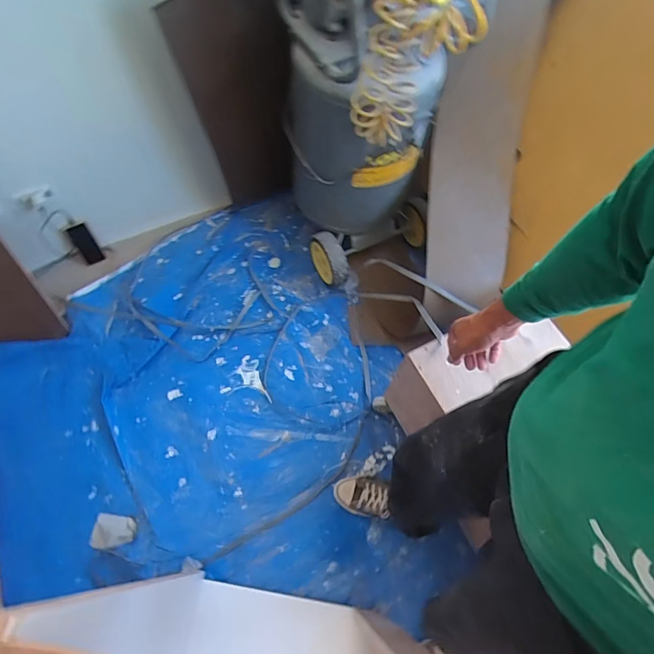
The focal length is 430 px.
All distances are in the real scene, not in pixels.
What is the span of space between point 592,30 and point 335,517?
4.708 ft

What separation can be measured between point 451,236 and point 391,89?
23.61 inches

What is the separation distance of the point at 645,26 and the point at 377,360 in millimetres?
1135

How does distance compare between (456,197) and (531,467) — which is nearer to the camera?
(531,467)

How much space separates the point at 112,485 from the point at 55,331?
526mm

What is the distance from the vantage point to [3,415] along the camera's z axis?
4.101 ft

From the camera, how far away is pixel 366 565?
119.5 centimetres

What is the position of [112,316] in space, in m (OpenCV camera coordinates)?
(-0.695, -0.035, 1.410)

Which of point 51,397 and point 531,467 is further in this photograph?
point 51,397

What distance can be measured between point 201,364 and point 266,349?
21.4 centimetres

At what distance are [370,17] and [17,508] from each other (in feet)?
4.848

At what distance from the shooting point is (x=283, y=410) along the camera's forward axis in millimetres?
1381

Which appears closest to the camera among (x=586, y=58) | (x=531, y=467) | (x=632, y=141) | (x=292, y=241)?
(x=531, y=467)

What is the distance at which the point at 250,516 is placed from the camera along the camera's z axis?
1216 millimetres

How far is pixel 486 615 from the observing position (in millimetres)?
574

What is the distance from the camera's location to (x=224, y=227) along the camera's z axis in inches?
64.86

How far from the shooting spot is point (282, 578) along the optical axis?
1.158 meters

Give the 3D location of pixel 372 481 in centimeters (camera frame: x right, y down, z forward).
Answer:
(13.1, 44.8, 125.9)

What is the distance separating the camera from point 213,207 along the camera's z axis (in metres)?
1.708

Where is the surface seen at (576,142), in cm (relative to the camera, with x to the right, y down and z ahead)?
(73.0, -53.8, 127.1)

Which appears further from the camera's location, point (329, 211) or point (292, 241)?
point (292, 241)

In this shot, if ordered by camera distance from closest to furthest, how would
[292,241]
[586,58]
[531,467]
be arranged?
[531,467] < [586,58] < [292,241]

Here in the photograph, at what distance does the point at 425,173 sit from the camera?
4.715 feet
